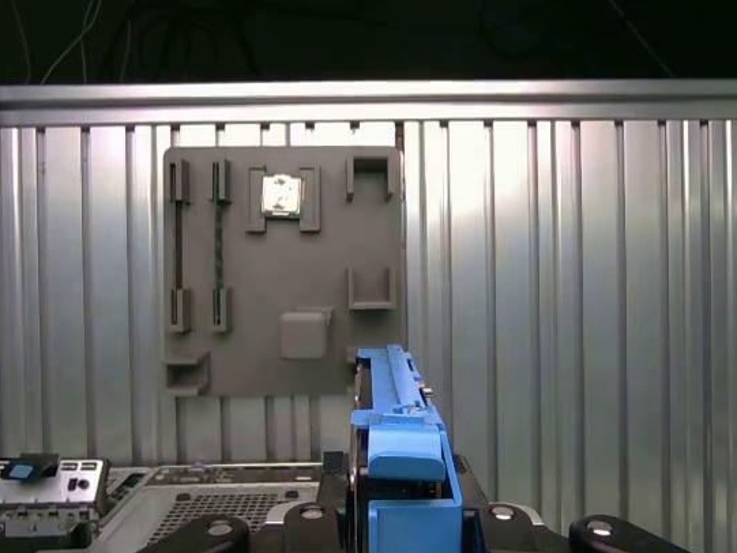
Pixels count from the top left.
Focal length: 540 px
Comparing how far the grey fixture plate near x=284, y=267 and the disk near x=397, y=443 are from the camera, the farther is the grey fixture plate.
From the lens, the spot at x=301, y=175 is about 45.9 centimetres away.
From the viewpoint, the spot at x=155, y=57 is farther than the spot at x=281, y=361 by approximately 82.7 centimetres.
Measured from the camera, the farther of the spot at x=240, y=76 and the spot at x=233, y=225 is the spot at x=240, y=76.
The distance between the lens and the spot at x=699, y=456 is 49.6 centimetres.
The depth of the spot at x=139, y=469 is 46.0 centimetres.
